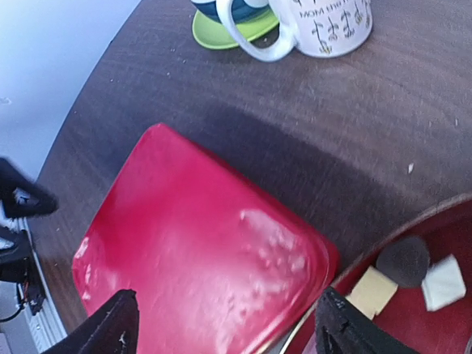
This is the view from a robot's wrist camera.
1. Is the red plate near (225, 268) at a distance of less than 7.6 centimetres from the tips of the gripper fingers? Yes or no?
yes
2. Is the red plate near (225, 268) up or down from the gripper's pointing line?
down
